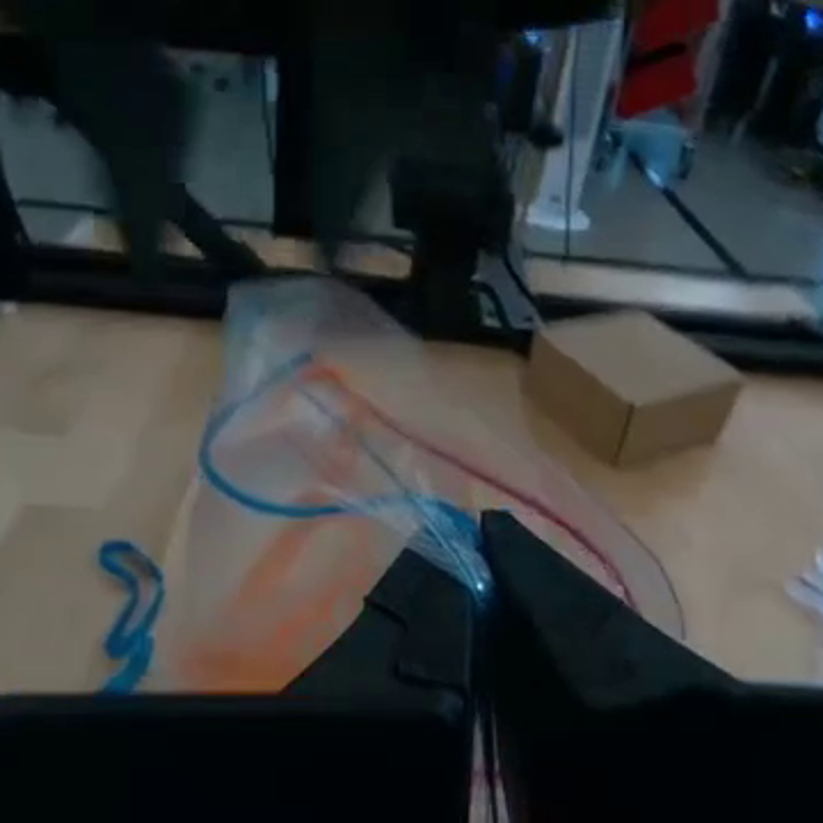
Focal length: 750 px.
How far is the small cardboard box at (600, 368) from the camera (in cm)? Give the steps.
Physical span ≈ 13.9 cm
Opposite edges: (542, 329), (707, 440)
Apparent span = sqrt((707 - 542)^2 + (440 - 329)^2) = 199 px
Distance from the camera = focal length * physical span / apparent span = 750 * 13.9 / 199 = 52.4 cm
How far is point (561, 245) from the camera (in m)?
2.86
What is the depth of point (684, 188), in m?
3.59
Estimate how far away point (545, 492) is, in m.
0.47
